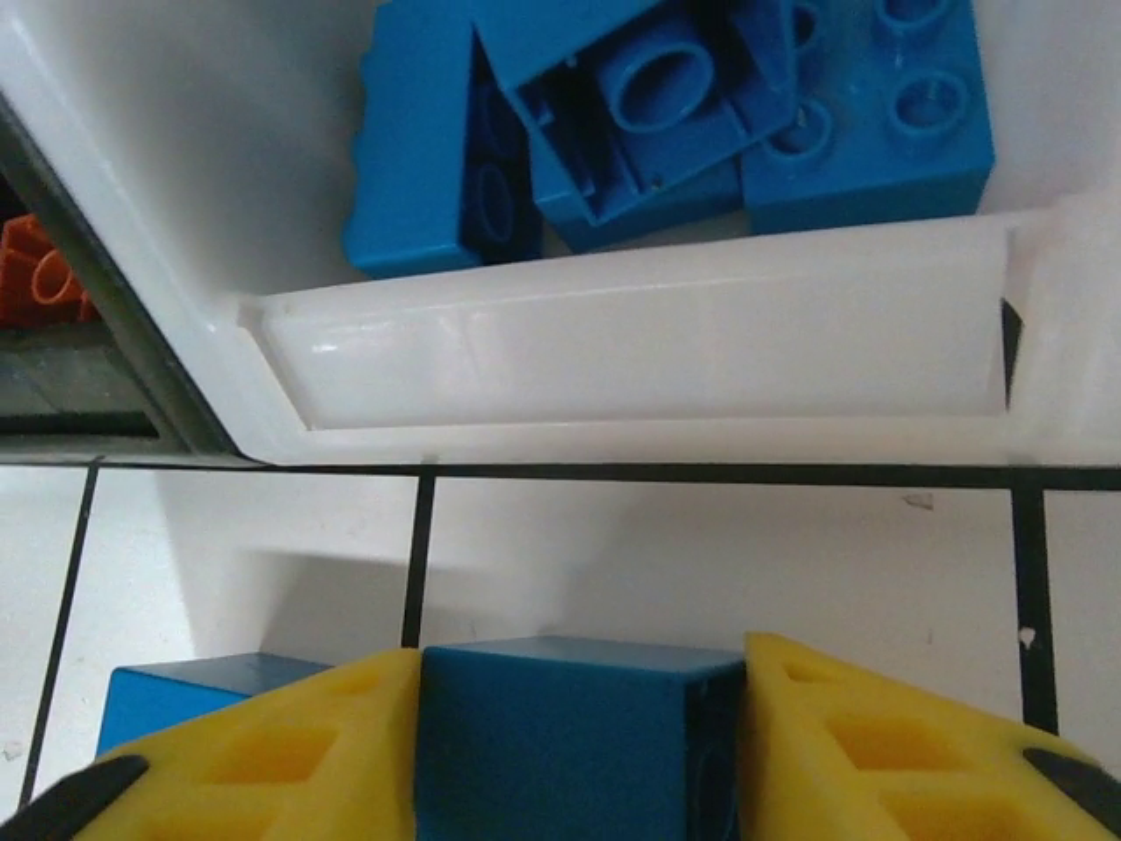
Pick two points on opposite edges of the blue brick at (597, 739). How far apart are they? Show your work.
True size ≈ 4.0 cm
Endpoints: (417, 739), (734, 739)
Size in the image = 734 - 417 = 317 px
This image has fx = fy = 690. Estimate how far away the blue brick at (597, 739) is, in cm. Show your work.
Distance from the camera = focal length * true size / size in the image = 690 * 4.0 / 317 = 8.7 cm
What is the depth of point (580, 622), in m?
0.12
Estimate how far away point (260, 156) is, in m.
0.10
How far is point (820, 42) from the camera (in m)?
0.10
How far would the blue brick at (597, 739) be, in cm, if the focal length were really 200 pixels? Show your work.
Distance from the camera = focal length * true size / size in the image = 200 * 4.0 / 317 = 2.5 cm
